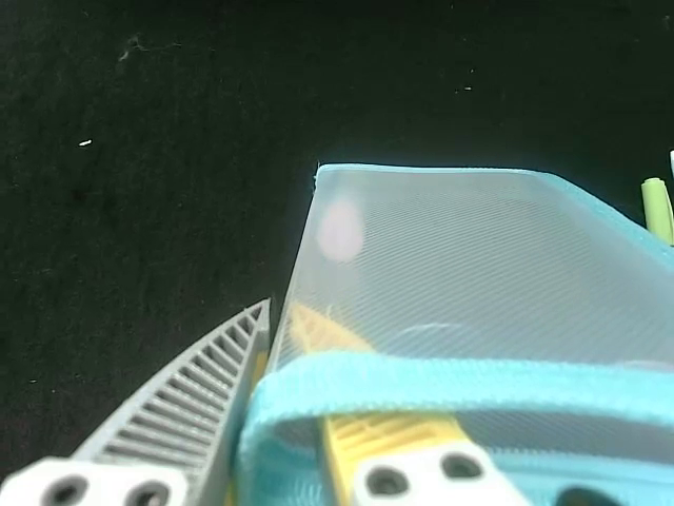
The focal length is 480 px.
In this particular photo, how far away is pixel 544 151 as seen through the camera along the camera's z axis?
0.266 m

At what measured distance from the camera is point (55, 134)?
26.9cm

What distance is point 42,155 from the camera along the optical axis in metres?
0.267

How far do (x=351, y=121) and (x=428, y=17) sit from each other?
7.7cm

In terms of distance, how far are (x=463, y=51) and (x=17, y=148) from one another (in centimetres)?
25.7

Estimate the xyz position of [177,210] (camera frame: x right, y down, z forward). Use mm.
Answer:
(-81, -20, 263)

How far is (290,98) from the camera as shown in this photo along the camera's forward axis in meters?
0.271

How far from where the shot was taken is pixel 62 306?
10.03 inches

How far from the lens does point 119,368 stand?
25.1 centimetres

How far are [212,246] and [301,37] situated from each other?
0.130 meters

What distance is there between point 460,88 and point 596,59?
3.15 inches

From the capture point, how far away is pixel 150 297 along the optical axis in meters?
0.256

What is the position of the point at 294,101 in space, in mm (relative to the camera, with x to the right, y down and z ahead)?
(-18, -82, 270)

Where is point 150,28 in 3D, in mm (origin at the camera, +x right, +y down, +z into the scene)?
(-101, -125, 277)

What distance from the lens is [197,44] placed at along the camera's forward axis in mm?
276

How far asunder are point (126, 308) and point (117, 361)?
27mm

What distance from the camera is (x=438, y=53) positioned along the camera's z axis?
0.275m

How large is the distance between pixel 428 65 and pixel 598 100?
0.320ft
